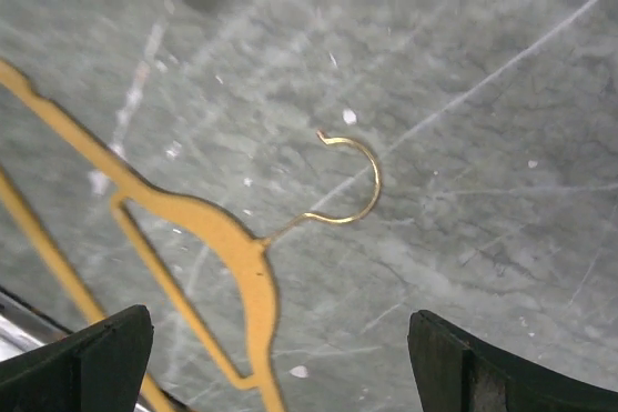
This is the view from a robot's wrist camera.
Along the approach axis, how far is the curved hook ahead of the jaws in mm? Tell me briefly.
Looks like 95 millimeters.
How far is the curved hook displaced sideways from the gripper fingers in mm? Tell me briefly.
Should be 15 millimeters left.
